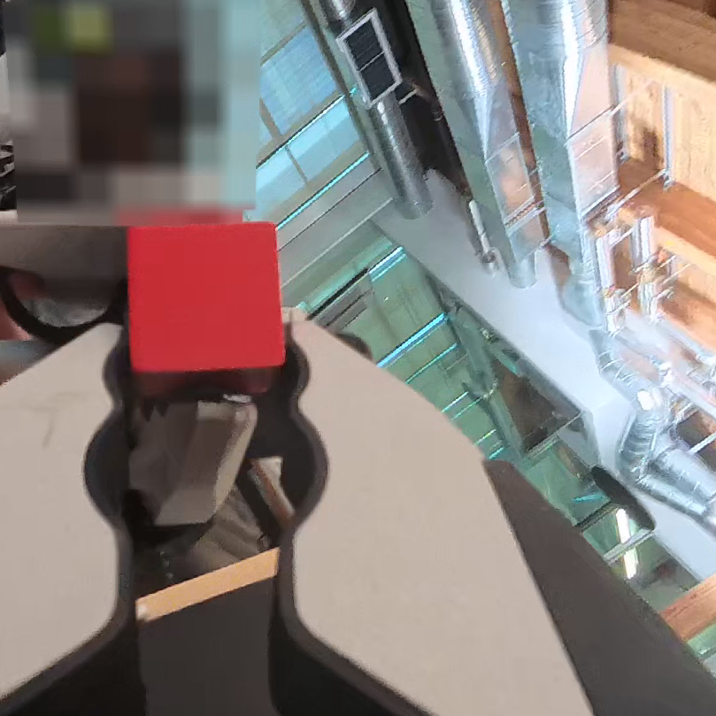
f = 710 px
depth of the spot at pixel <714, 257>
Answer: ~4.52 m
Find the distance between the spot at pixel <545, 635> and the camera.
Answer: ~0.07 m
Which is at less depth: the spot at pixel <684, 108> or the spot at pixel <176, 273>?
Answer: the spot at pixel <176, 273>
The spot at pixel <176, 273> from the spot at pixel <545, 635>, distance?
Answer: ~0.07 m
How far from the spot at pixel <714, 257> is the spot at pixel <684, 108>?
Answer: ~0.84 m
